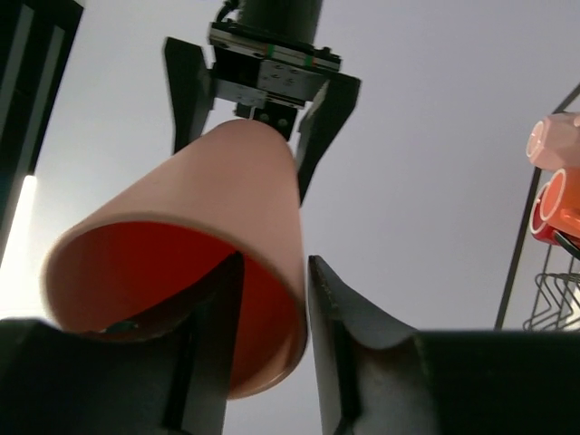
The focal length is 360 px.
Figure out the distance from the fingertips to the orange mug at (x=560, y=201). Report lengths in centimeters. Leave out the unit.
Answer: 33.8
